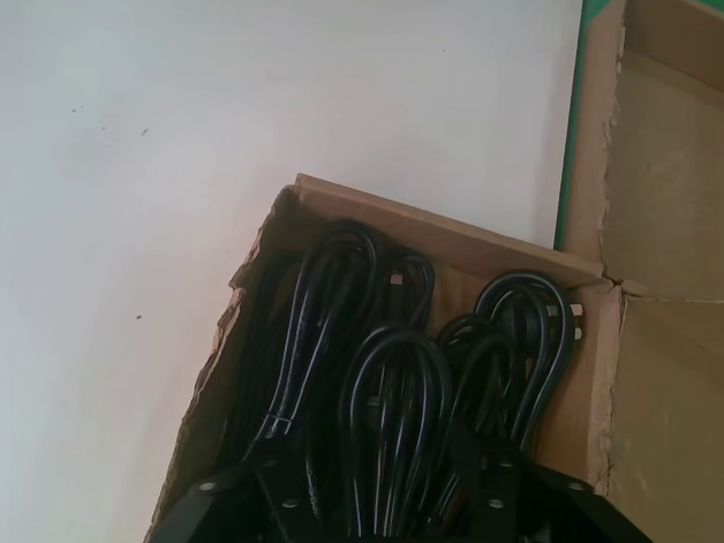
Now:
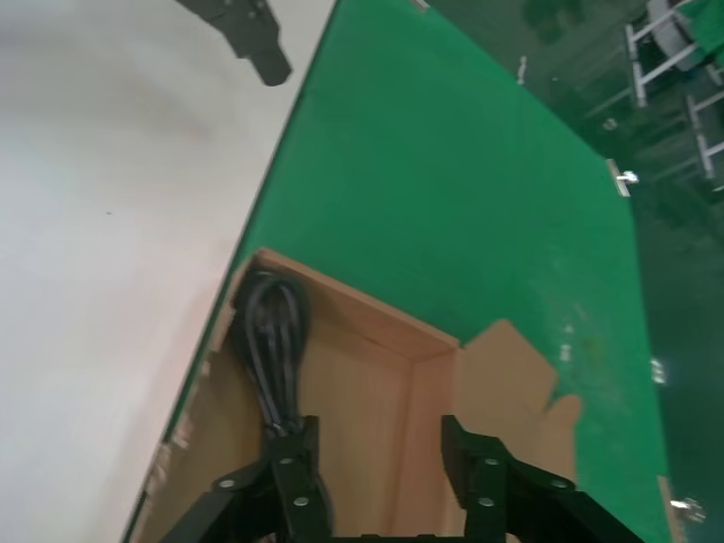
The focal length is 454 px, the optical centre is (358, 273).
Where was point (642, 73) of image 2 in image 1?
out of view
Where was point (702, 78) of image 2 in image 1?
out of view
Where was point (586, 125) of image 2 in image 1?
out of view
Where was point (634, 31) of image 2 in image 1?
out of view
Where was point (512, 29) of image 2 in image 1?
out of view
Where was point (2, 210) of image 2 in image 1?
out of view
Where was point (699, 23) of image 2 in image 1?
out of view
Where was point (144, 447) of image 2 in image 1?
[556, 151]
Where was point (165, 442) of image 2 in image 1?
[568, 150]
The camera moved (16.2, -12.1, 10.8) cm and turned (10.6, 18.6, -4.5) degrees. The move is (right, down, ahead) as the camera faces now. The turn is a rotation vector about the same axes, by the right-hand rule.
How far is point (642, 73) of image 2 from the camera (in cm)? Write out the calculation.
Same point in image 1: out of view, so can't triangulate
Estimated depth ≈ 353.4 cm
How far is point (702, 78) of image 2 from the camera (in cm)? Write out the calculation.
Same point in image 1: out of view, so can't triangulate
Estimated depth ≈ 362.6 cm
